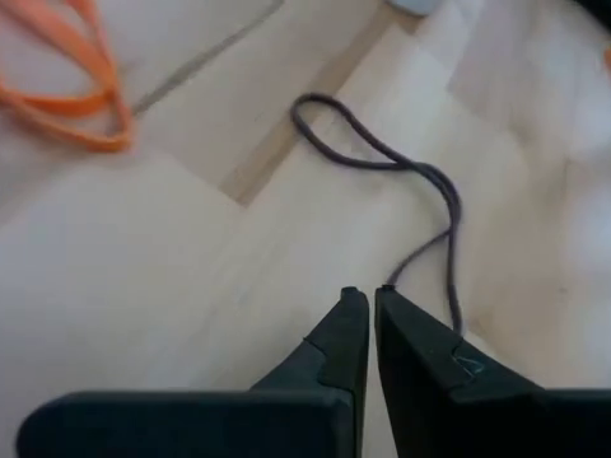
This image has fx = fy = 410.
farther-by the spot at pixel (555, 197) vs the spot at pixel (79, 208): 103 millimeters
the tabletop at (116, 280) depth (from camera): 108 millimeters
front-most of the spot at pixel (7, 272), the spot at pixel (323, 89): the spot at pixel (7, 272)
the spot at pixel (293, 256) depth value: 132 millimeters
camera range to the spot at pixel (85, 307): 102 millimeters
the spot at pixel (535, 45) depth from viewpoint: 299 millimeters
the tabletop at (116, 280) distance from the spot at pixel (323, 89): 112 millimeters
